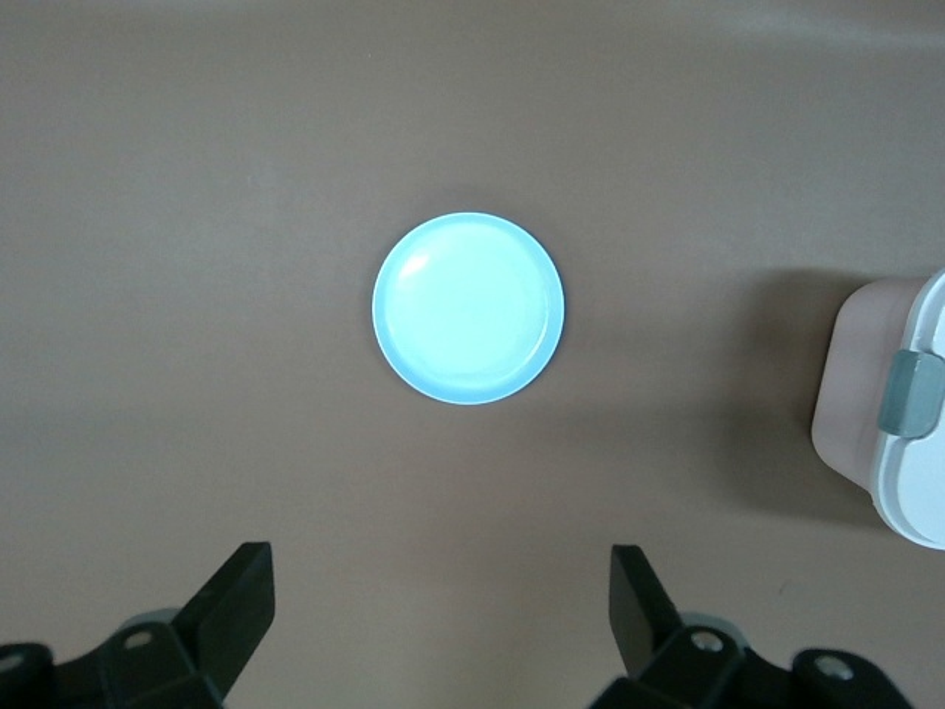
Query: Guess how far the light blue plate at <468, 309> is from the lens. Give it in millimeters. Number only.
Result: 570
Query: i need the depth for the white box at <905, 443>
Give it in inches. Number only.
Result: 17
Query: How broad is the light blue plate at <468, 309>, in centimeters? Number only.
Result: 19
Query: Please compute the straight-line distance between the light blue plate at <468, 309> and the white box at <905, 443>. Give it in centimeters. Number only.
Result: 38
